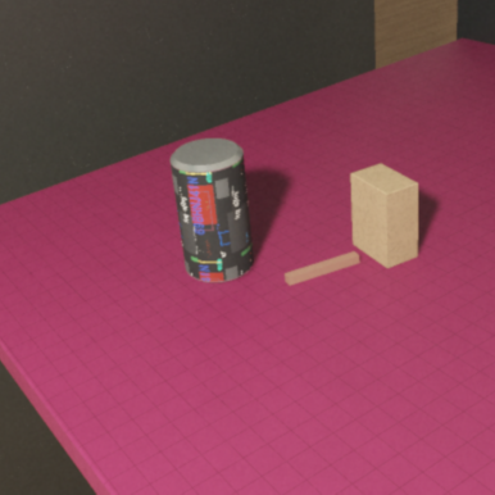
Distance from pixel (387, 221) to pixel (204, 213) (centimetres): 16.3
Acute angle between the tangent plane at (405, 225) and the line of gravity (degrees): 0
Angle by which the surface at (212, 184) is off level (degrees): 90
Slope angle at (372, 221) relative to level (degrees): 90
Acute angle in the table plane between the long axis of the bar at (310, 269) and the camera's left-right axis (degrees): 24
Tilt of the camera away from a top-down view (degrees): 59
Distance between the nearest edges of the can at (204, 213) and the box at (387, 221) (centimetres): 9.8
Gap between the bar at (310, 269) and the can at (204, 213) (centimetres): 3.6
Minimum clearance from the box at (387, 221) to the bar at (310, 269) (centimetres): 1.4
